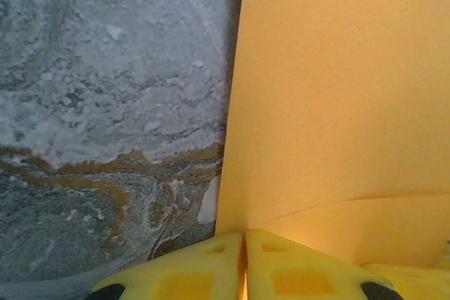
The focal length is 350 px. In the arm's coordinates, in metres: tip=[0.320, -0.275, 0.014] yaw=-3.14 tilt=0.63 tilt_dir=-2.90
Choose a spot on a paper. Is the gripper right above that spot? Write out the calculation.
Paper: pixel (351, 104)
Where the gripper would land: (239, 248)
Error right in the picture ~ 0.038 m
Error up in the picture ~ 0.035 m
Picture right, in the arm's axes = (cos(yaw), sin(yaw)) = (cos(-3.14), sin(-3.14)) = (-1.000, -0.002)
Picture up, in the arm's axes = (-sin(yaw), cos(yaw)) = (0.002, -1.000)
Move = error right * picture right + error up * picture up = 0.038 * (-1.000, -0.002) + 0.035 * (0.002, -1.000) = (-0.038, -0.035) m
Goal = tip + move = (0.320, -0.275) + (-0.038, -0.035) = (0.282, -0.310) m
Distance to move = sqrt((-0.038)**2 + (-0.035)**2) = 0.052 m
Lined up (within 0.02 m)? 0.052 >= 0.02, so no
